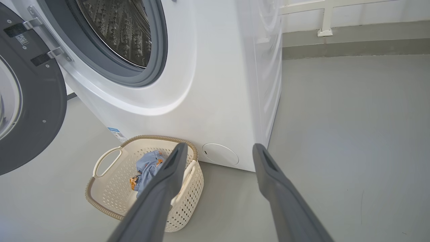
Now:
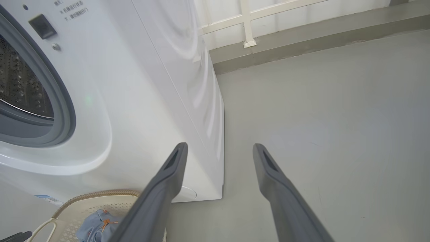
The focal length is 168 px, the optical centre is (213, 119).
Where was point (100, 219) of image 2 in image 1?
[155, 158]
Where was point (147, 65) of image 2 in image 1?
[243, 25]
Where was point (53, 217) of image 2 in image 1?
[121, 146]
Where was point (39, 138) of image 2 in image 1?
[129, 78]
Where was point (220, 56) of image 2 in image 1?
[289, 40]
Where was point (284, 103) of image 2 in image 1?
[348, 102]
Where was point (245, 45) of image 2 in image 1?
[319, 34]
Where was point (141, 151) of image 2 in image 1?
[208, 107]
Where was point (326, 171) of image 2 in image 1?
[379, 180]
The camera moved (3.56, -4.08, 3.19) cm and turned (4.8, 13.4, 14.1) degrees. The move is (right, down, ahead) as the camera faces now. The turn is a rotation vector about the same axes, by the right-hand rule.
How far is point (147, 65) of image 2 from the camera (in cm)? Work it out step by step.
Same point in image 1: (243, 25)
Lens distortion: small
Without the rotation = (243, 25) rotated by (-4.8, -13.4, -14.1) degrees = (182, 43)
Disparity in x = 182 - 147 = 35 px
Pixels from centre = 182 - 213 = -31 px
Depth = (focal length * move right - pixels from centre * move ahead) / disparity = (168 * 3.56 - (-31) * 3.19) / 35 = (598.08 - (-98.89)) / 35 = 696.97 / 35 = 19.9 cm
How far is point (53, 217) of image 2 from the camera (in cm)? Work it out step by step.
Same point in image 1: (121, 146)
Lens distortion: too large to triangulate
Depth by eye: about 38.5 cm
